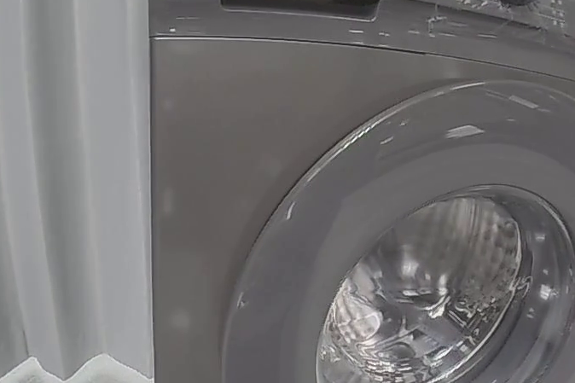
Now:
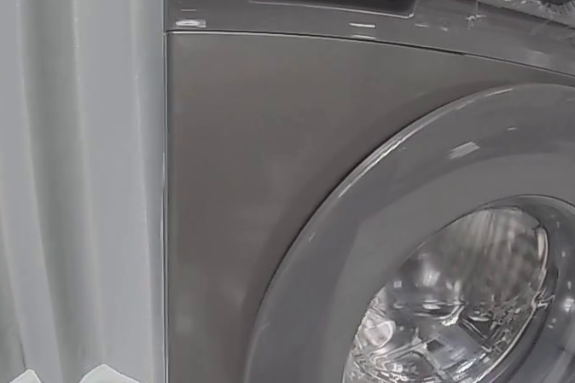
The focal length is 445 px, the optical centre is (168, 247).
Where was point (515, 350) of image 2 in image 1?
[493, 338]
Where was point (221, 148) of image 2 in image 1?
[200, 143]
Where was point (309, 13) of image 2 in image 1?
[279, 19]
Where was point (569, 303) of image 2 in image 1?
[546, 292]
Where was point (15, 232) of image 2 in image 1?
[18, 226]
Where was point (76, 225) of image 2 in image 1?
[76, 220]
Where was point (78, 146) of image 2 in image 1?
[79, 143]
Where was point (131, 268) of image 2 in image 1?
[129, 261]
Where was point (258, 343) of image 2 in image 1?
[234, 320]
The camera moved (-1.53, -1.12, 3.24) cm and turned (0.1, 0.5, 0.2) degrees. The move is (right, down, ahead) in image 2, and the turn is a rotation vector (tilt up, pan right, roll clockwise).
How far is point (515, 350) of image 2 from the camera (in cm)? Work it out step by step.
In image 1: (493, 338)
Lens distortion: too large to triangulate
Depth by eye ≈ 45.2 cm
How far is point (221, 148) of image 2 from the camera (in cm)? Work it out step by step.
In image 1: (200, 143)
Lens distortion: small
Without the rotation = (200, 143) rotated by (-0.1, -0.5, -0.2) degrees = (196, 144)
Disparity in x = 196 − 221 = -25 px
Pixels from centre = 196 − 168 = 28 px
Depth = (focal length × move right − pixels from centre × move ahead) ÷ disparity = (445 × (-1.53) − 28 × 3.24) ÷ (-25) = (-680.85 − 90.72) ÷ (-25) = -771.57 ÷ (-25) = 30.9 cm
